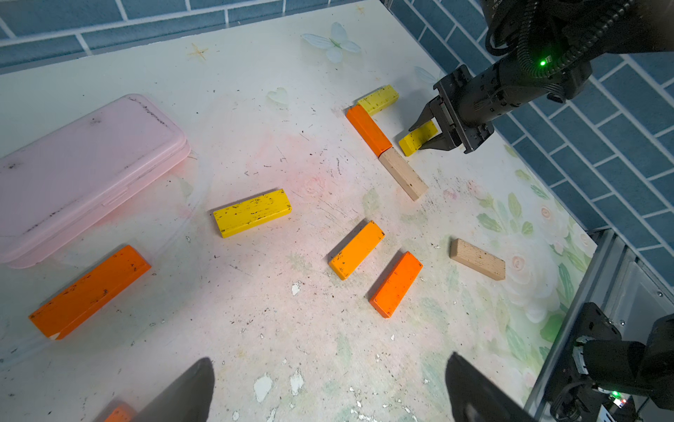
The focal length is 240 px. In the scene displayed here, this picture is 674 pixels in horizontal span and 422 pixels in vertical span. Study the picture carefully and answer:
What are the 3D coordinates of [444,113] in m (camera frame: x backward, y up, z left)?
(-0.321, 0.141, -0.156)

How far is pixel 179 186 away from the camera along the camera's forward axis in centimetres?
28.6

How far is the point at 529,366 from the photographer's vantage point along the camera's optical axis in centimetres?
34.3

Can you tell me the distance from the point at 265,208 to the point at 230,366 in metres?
0.16

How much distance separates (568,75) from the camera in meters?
0.22

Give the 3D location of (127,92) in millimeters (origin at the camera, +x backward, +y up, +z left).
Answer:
(-309, 162, 265)

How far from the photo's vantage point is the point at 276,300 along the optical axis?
10.82 inches

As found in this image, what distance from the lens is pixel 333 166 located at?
35.7 cm

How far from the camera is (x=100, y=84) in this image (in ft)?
0.99

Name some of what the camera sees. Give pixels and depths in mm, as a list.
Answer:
- tan bar [403,173]: 370 mm
- yellow top bar [377,100]: 413 mm
- orange bar [368,129]: 379 mm

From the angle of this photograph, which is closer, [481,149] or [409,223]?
[409,223]

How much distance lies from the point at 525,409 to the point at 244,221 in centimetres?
44.0

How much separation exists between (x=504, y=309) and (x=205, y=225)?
0.44 meters

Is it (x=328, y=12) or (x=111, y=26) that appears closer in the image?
(x=111, y=26)

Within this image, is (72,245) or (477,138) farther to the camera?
(477,138)

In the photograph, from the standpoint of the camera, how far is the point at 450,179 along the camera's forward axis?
0.42 metres

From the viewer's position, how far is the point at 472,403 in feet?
0.24

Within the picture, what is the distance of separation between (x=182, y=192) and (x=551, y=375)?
0.56 metres
